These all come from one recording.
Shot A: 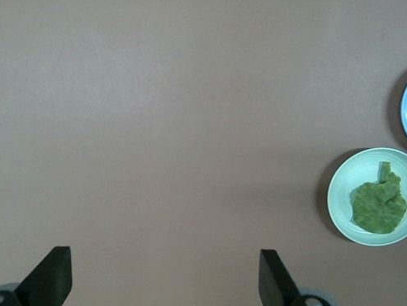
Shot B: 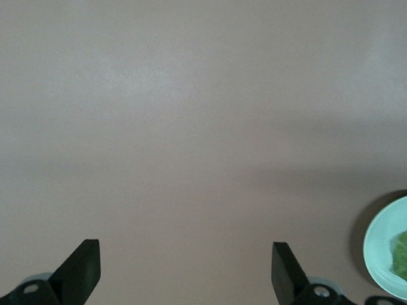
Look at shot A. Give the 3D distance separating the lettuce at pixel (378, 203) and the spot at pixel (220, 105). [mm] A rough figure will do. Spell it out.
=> three hundred seventy-two millimetres
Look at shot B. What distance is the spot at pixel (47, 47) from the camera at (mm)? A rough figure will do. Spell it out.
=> five hundred twenty-eight millimetres
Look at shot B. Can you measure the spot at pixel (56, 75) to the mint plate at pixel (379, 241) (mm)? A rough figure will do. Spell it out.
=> six hundred fifty-seven millimetres
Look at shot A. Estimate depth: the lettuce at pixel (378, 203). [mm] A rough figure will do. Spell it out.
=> six hundred fifty-six millimetres
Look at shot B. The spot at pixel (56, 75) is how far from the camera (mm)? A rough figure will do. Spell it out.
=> five hundred thirty-five millimetres
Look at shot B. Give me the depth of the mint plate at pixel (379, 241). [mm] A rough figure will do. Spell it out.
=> five hundred eighteen millimetres
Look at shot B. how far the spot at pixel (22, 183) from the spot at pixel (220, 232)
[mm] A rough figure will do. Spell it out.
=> four hundred three millimetres
